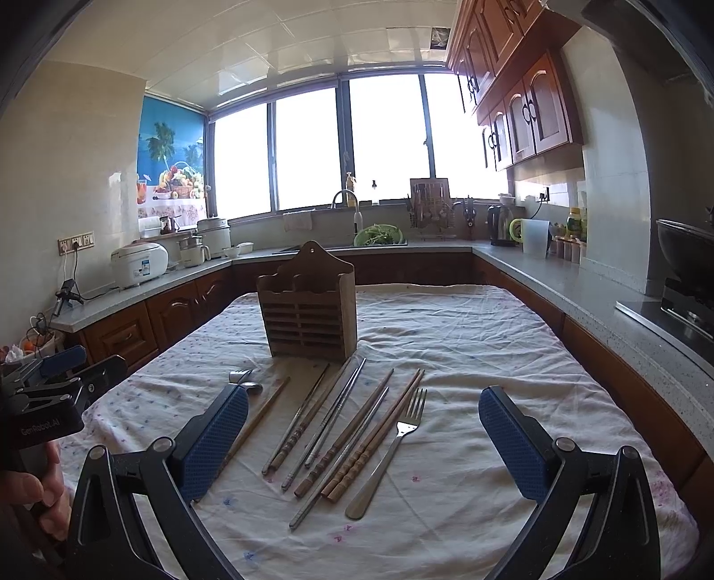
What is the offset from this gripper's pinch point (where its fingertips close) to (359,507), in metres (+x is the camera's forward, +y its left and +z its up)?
(0.052, 0.004, -0.129)

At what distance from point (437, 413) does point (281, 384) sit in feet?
0.70

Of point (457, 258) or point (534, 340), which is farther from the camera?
point (457, 258)

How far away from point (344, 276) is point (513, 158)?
1355 millimetres

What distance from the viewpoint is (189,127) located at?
1691 mm

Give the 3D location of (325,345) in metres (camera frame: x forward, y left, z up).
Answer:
(0.420, 0.058, -0.060)

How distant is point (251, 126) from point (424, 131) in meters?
1.52

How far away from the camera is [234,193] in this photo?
2184 mm

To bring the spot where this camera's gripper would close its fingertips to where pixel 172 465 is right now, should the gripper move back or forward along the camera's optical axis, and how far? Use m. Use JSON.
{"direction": "back", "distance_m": 0.076}

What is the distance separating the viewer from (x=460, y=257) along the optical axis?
53.42 inches

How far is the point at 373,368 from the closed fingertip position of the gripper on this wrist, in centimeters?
27.7

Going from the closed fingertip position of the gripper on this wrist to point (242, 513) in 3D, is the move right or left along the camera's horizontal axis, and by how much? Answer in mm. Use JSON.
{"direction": "left", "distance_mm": 103}

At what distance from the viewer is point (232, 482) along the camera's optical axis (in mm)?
201

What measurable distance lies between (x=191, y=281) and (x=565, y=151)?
1.82 m

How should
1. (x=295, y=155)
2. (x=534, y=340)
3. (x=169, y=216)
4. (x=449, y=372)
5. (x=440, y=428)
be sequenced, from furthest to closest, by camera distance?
(x=295, y=155) > (x=169, y=216) > (x=534, y=340) > (x=449, y=372) > (x=440, y=428)

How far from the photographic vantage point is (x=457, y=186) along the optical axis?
1.89m

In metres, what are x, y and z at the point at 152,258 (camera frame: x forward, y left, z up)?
(1.136, 1.118, 0.251)

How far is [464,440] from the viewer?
0.24m

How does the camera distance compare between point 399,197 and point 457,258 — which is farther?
point 399,197

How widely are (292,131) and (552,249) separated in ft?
7.01

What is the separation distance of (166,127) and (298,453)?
8.160 ft

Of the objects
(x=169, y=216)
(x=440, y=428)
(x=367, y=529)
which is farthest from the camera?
(x=169, y=216)

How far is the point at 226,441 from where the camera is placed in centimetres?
7.9

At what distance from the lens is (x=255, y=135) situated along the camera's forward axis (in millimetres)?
1988

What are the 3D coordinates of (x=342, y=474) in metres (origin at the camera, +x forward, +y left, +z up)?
(0.215, 0.019, -0.153)

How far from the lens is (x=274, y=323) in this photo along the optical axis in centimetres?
43.5

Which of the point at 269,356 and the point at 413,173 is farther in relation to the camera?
the point at 413,173
